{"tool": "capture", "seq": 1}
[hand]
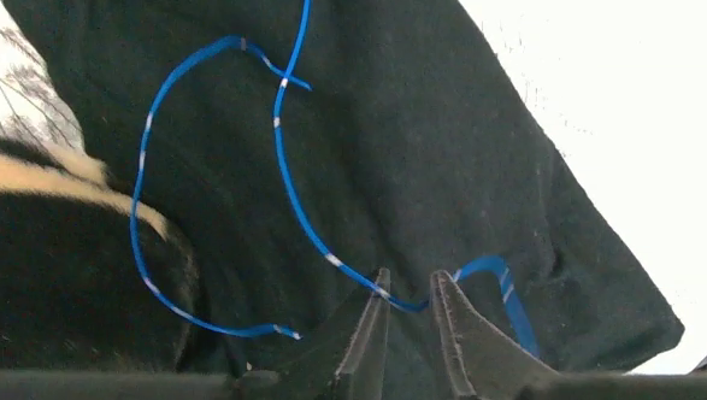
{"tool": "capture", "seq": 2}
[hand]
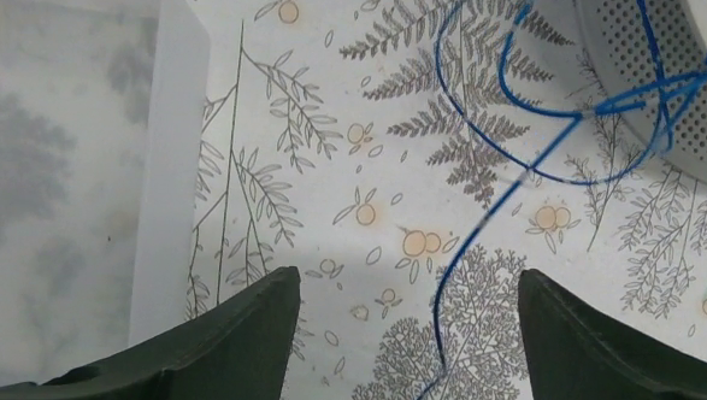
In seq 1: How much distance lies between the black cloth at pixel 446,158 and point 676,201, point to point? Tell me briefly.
Estimated: 12 centimeters.

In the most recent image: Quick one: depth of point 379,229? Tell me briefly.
Close to 22 centimeters.

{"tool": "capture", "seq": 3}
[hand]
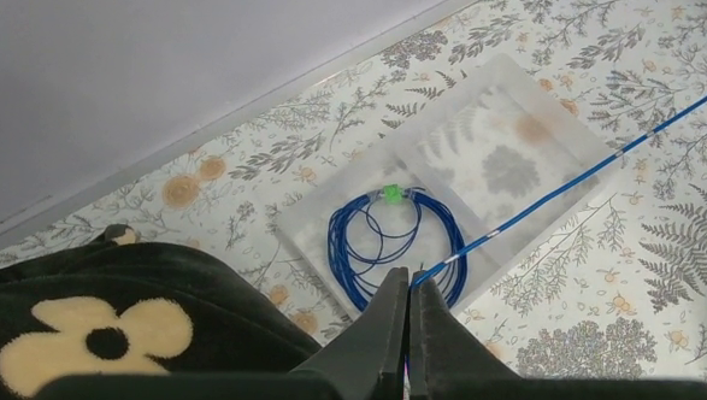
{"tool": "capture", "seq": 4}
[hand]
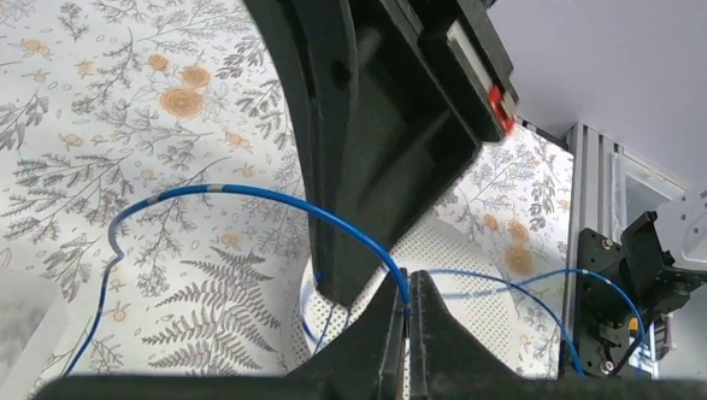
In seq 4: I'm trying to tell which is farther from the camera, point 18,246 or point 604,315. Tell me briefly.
Looks like point 604,315.

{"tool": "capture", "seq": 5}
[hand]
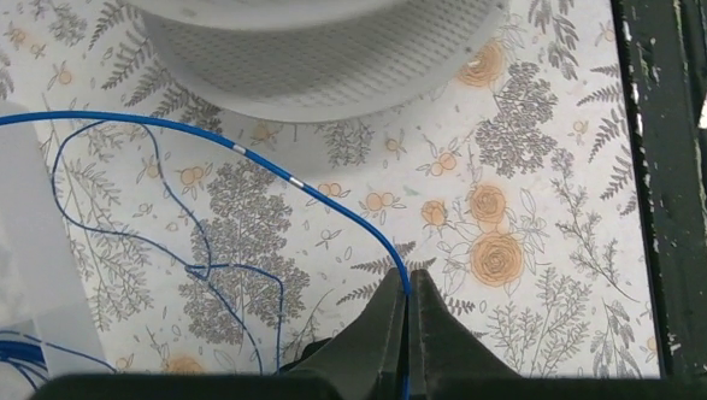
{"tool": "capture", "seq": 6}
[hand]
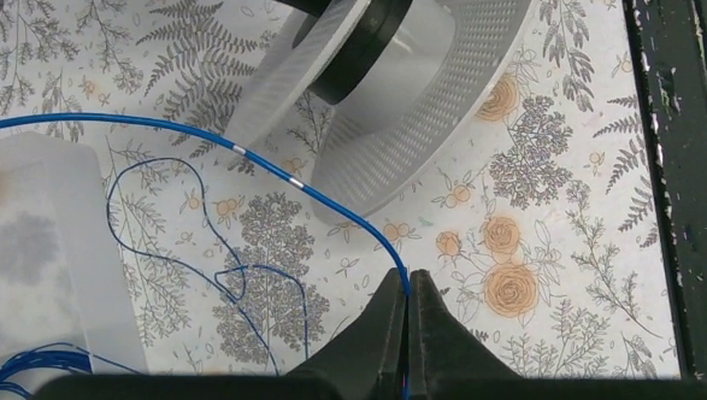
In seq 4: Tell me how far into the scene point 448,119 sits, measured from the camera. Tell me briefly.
19 centimeters or so.

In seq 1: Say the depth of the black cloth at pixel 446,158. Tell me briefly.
The camera is 19 centimeters from the black cloth at pixel 446,158.

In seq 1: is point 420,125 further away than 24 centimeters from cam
no

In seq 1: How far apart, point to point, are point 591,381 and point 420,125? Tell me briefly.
That's roughly 15 centimeters.

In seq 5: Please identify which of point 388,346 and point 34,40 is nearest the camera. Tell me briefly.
The closer one is point 388,346.

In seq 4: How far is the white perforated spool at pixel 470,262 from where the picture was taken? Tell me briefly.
That's 48 centimeters.

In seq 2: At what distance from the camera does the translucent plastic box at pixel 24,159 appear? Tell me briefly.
The camera is 21 centimeters from the translucent plastic box at pixel 24,159.

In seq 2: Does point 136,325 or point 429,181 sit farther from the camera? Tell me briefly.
Point 429,181 is the more distant one.

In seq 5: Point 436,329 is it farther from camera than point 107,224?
no

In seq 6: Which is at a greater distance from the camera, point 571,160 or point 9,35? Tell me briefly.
Point 9,35.

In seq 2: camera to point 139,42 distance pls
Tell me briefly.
I'd say 22 centimeters.

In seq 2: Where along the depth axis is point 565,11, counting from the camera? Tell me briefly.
I'd estimate 22 centimeters.

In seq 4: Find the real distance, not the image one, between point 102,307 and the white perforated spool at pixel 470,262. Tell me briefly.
31 centimeters

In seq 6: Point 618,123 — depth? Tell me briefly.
About 37 centimeters.

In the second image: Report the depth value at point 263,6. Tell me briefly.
Point 263,6 sits about 22 centimeters away.

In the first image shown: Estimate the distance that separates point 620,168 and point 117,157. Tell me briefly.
I get 21 centimeters.

